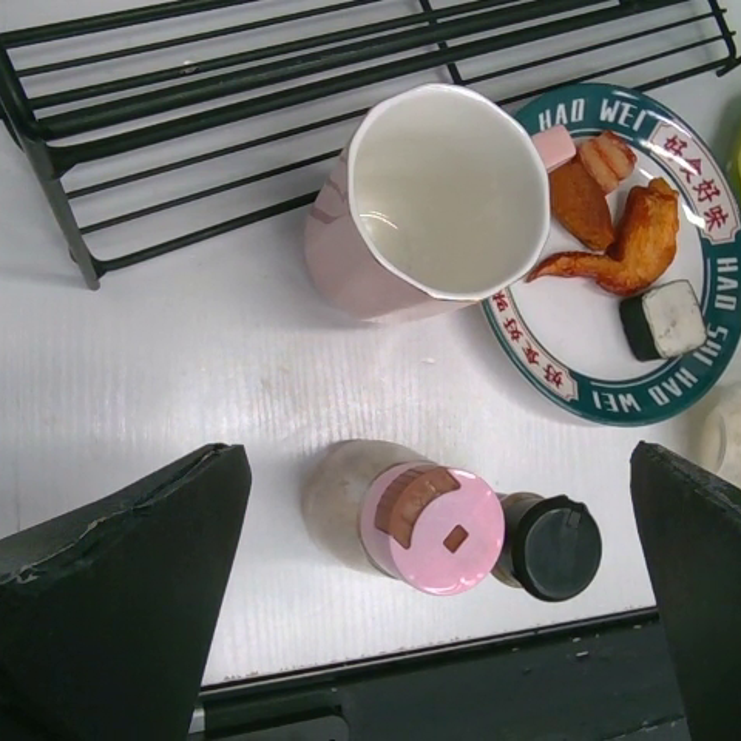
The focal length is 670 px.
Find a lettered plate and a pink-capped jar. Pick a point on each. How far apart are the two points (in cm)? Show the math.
Lettered plate: at (554, 315), depth ≈ 38.7 cm
Pink-capped jar: at (403, 513), depth ≈ 24.1 cm
Offset across the image ≈ 11.5 cm
Depth offset = 38.7 − 24.1 = 14.6 cm
Straight-line distance = √(offset across the image² + depth offset²) = √(11.5² + 14.6²) = 18.6 cm
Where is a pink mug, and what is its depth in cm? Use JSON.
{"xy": [426, 223], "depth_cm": 32.3}
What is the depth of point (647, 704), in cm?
40.6
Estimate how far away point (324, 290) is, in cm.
32.0
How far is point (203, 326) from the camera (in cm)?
31.6
